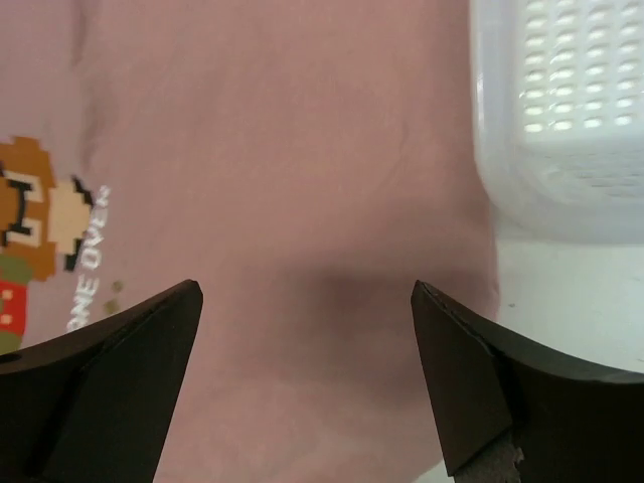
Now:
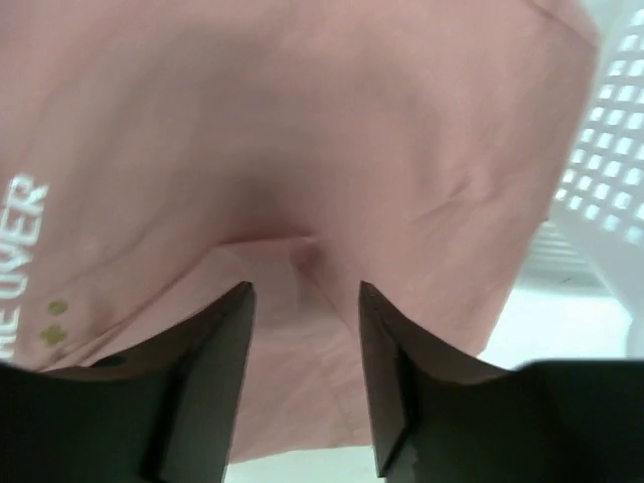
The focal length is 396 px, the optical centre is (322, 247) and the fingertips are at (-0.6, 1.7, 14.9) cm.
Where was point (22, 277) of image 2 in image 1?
[98, 252]
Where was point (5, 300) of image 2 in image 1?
[88, 270]
